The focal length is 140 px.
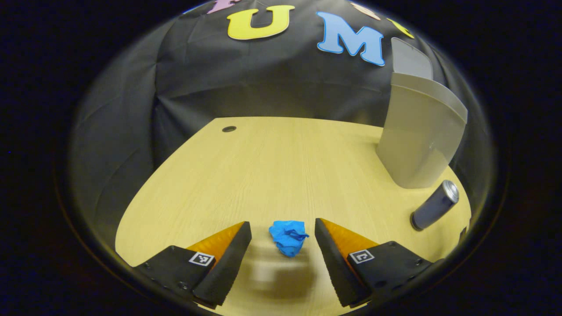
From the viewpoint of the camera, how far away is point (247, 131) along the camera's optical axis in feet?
1.565

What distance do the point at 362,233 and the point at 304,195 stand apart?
144 mm

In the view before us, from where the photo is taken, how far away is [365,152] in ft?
1.255

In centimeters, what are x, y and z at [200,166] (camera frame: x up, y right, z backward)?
(-1.0, -21.3, -32.6)

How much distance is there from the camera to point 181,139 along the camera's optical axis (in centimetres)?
71.3

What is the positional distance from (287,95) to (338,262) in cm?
60.5

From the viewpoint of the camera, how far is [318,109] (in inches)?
21.61

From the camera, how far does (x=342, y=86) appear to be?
0.465 m

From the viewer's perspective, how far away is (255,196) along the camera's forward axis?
0.261 m

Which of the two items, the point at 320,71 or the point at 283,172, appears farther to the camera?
the point at 320,71

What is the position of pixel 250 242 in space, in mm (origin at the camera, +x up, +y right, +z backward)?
(-143, -47, -183)

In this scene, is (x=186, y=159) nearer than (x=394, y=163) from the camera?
No

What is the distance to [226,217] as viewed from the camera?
0.720 feet

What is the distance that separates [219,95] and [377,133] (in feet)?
2.424

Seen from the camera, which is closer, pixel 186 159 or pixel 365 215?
pixel 365 215

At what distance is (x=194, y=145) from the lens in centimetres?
40.4

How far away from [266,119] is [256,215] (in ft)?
1.531

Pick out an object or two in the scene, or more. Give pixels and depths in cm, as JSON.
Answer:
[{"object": "crumpled paper", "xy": [288, 237], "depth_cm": 16.6}, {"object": "desk", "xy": [272, 176], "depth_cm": 30.7}]
